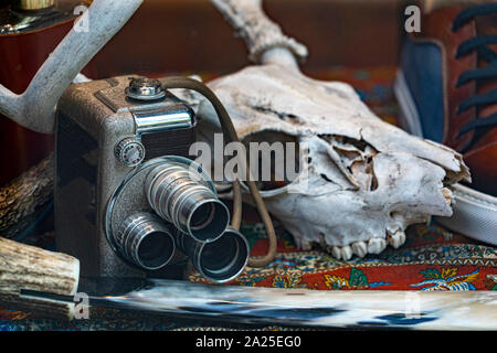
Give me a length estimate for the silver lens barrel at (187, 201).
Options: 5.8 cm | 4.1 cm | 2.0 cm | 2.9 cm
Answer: 5.8 cm
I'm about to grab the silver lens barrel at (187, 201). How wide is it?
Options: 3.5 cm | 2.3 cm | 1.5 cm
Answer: 3.5 cm
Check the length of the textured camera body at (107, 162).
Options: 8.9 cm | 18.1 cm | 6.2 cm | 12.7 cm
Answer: 12.7 cm
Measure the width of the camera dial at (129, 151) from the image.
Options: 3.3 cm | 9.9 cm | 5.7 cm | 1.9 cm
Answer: 1.9 cm
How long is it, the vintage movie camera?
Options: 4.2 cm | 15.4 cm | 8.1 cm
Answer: 15.4 cm
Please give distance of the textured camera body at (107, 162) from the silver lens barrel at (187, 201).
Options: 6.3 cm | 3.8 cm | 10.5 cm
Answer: 6.3 cm
